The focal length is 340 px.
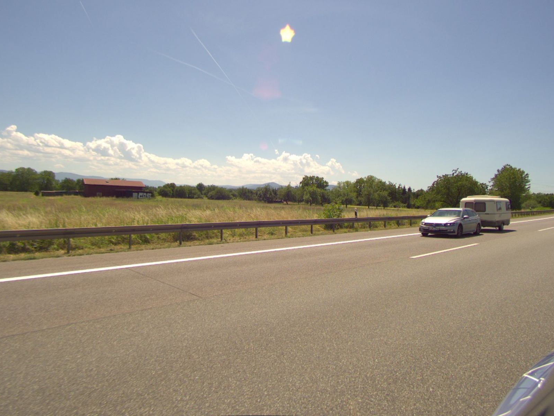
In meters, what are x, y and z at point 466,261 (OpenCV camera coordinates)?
(5.02, 1.36, 9.44)

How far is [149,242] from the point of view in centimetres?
1413

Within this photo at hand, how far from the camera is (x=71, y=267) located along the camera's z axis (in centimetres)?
803

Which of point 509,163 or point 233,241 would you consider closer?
point 233,241

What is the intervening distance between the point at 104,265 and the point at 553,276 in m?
10.00

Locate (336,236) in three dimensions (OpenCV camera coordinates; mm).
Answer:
(2828, 1302, 16749)

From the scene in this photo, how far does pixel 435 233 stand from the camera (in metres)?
18.7

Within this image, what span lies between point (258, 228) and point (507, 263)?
11709 millimetres

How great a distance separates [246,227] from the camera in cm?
1825

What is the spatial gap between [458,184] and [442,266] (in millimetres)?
68669

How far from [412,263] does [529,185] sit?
74.3 meters

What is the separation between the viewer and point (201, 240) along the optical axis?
46.2ft

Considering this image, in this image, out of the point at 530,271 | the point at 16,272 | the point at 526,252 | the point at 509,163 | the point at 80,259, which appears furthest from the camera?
the point at 509,163

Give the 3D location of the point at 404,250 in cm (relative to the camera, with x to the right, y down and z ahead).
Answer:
(426, 135, 1174)

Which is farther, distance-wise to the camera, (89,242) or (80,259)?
(89,242)

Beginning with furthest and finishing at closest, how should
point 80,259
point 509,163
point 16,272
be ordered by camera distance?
point 509,163
point 80,259
point 16,272

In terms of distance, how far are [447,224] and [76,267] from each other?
16.0m

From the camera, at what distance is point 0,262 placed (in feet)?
27.9

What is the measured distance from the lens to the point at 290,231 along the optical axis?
20158mm

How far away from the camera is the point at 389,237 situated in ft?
53.8

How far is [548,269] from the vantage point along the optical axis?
8.27 m

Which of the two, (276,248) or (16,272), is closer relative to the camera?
(16,272)

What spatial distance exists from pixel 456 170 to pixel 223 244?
6733 cm
